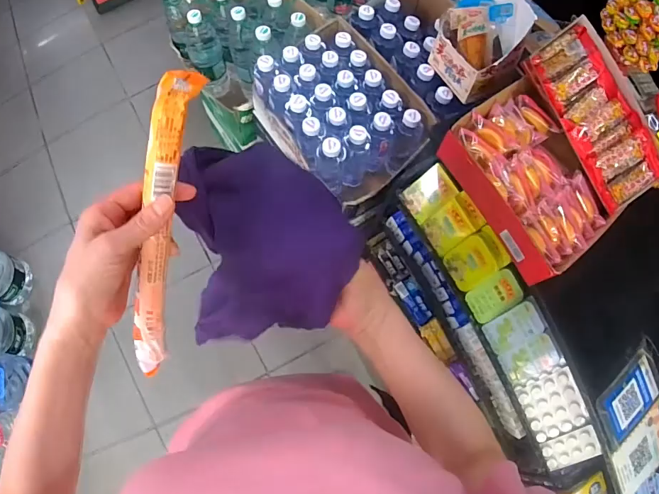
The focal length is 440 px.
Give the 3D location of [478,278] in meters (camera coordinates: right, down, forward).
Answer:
(0.243, 0.050, 0.674)

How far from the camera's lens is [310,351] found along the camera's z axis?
134.7 centimetres

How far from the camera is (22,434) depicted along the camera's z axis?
0.823ft

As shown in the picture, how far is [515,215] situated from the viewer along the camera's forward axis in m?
0.537

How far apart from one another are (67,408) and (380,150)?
27.50 inches

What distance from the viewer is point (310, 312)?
0.380 metres

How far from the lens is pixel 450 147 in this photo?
0.564 metres

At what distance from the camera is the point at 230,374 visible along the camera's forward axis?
1.267 metres

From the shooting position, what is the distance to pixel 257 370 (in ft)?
4.177

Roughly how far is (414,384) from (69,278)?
303mm

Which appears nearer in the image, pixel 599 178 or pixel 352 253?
pixel 352 253

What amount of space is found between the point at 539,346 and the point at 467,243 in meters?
0.202

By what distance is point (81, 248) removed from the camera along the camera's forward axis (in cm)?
25.9

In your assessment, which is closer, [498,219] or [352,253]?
[352,253]

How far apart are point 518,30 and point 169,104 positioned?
701 mm

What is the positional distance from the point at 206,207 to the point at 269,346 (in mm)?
1021

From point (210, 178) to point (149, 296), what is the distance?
4.39 inches

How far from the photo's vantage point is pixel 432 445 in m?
0.384

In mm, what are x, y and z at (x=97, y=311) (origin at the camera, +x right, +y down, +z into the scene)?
(-159, 45, 268)

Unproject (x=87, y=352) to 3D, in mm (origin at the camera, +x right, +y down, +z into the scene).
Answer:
(-172, 78, 273)
